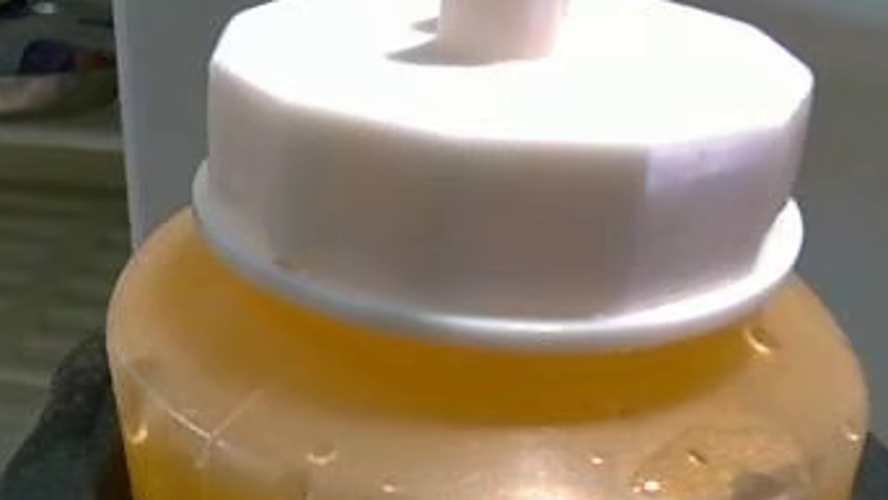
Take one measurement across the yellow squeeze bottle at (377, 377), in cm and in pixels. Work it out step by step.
Actual span ≈ 4.7 cm
Edges: (122, 416), (823, 311)
Span in the image = √((823 − 122)² + (416 − 311)²) = 709 px
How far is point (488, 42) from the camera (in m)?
0.061
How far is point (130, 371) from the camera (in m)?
0.065
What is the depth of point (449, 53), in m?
0.063
